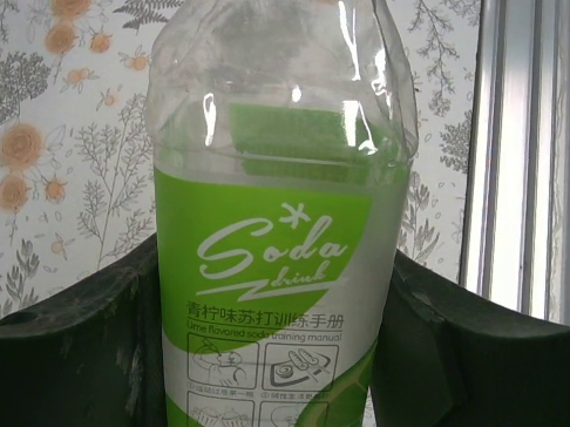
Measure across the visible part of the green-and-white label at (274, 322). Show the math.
Physical span ≈ 4.7 cm
Endpoints: (163, 311), (376, 333)
Apparent span = sqrt((376 - 163)^2 + (333 - 311)^2) = 214 px
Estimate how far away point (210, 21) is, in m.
0.093
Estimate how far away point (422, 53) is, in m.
0.392
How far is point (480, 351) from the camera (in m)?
0.054
